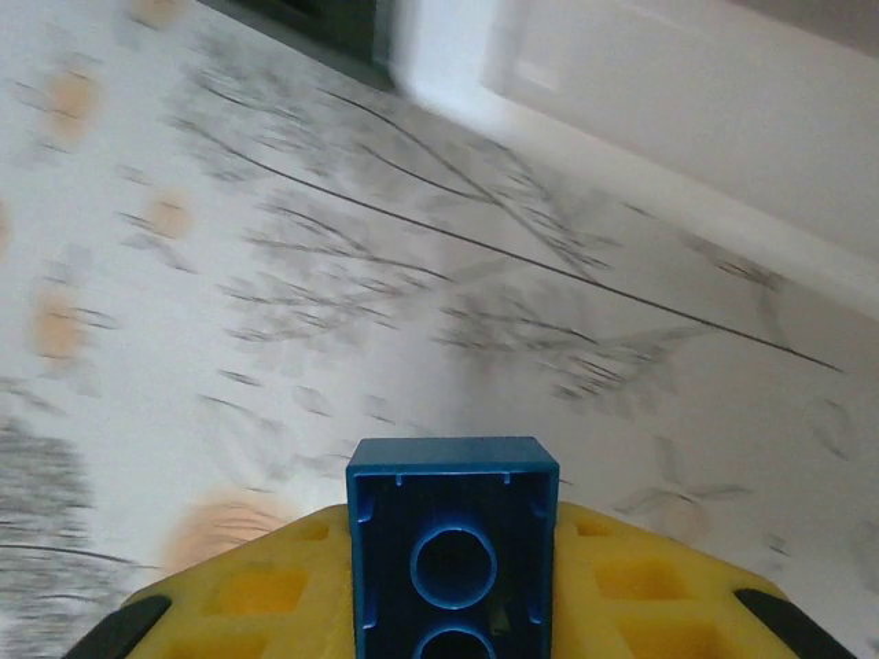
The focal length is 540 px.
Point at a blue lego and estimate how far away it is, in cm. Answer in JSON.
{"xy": [449, 514], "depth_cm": 8.2}
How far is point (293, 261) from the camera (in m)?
0.122
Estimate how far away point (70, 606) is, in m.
0.132
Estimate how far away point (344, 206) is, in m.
0.120
